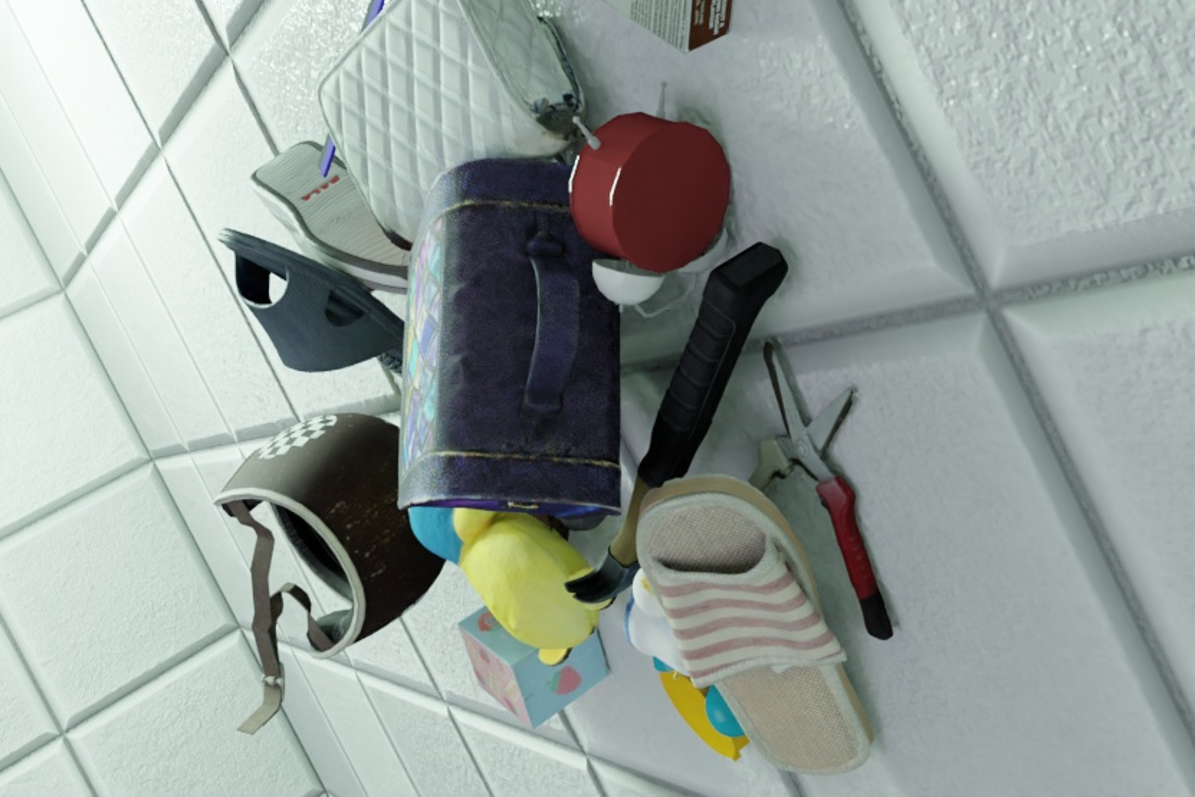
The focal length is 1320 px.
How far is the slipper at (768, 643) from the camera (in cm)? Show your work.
Opposite edges: (686, 477), (814, 774)
Actual span across the line of sight ~ 20.3 cm
Span in pixels = sqrt((814 - 686)**2 + (774 - 477)**2) = 323 px
Depth = focal length * actual span / span in pixels = 1320 * 20.3 / 323 = 83.0 cm
